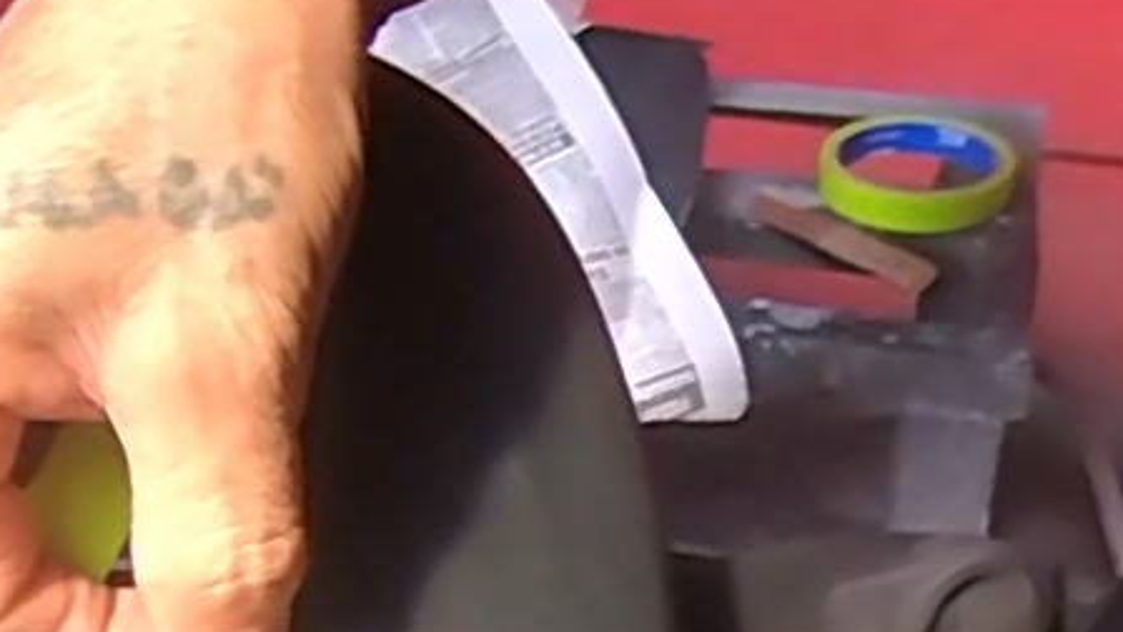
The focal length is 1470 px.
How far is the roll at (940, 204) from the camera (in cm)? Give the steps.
Endpoints: (816, 174), (1017, 174)
Actual size ≈ 10.0 cm
Size in the image = 1017 - 816 = 201 px
Distance = focal length · actual size / size in the image = 1470 · 10.0 / 201 = 73.1 cm
